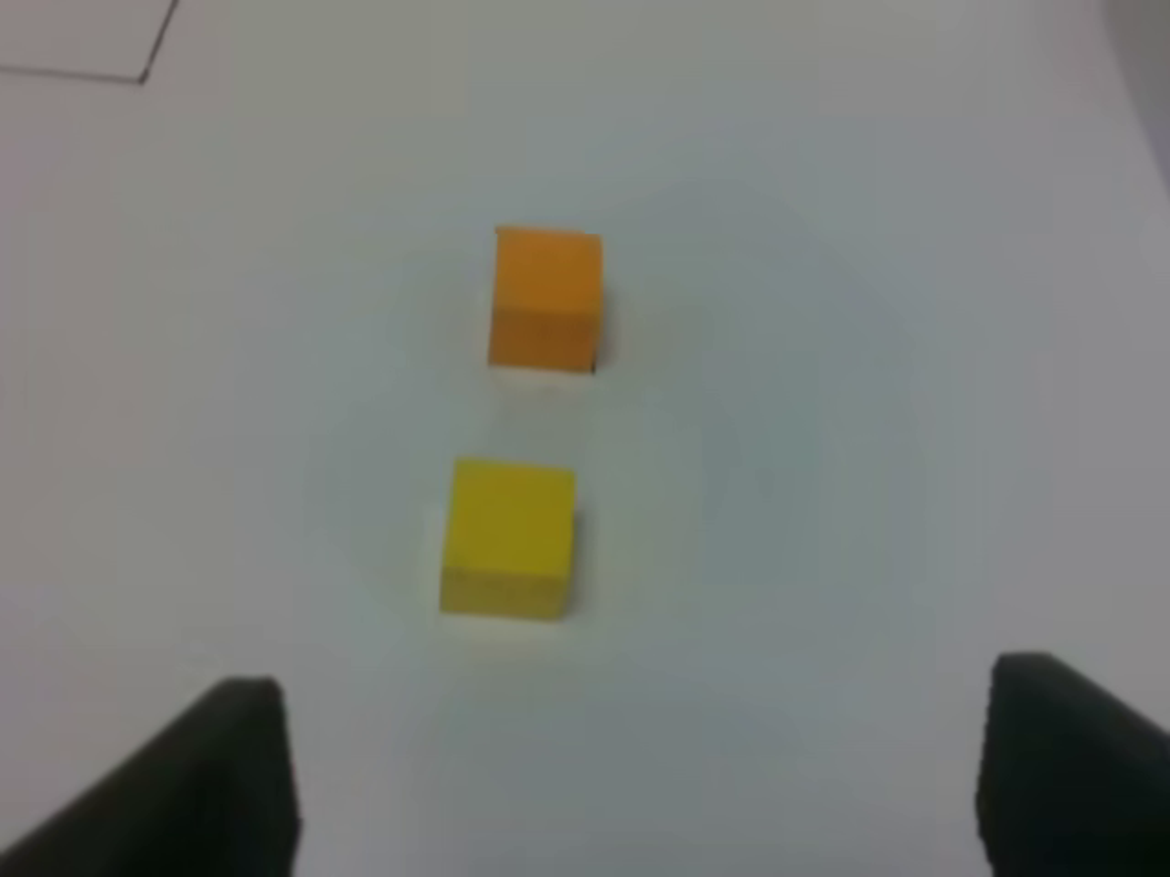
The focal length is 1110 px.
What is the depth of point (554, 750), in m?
0.360
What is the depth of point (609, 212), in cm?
49.7
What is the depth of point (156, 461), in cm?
39.4
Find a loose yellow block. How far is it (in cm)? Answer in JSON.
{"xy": [509, 536], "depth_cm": 35.9}
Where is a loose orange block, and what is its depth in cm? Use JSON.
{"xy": [545, 296], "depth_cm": 41.1}
